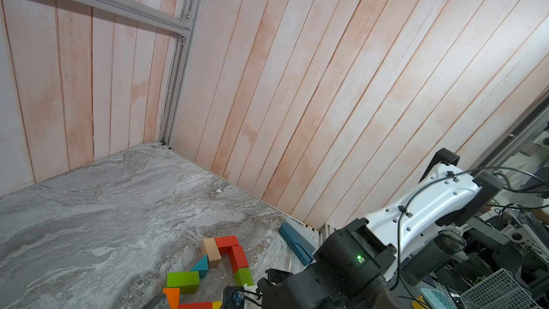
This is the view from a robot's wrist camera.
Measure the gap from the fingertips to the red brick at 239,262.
Around 0.434 m
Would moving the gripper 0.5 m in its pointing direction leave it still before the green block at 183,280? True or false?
False
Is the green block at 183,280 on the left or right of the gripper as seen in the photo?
Left
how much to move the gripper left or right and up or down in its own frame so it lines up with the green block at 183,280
0.173 m to the left, 0.260 m down
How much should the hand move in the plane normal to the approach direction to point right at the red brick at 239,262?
0.079 m to the left, 0.302 m down
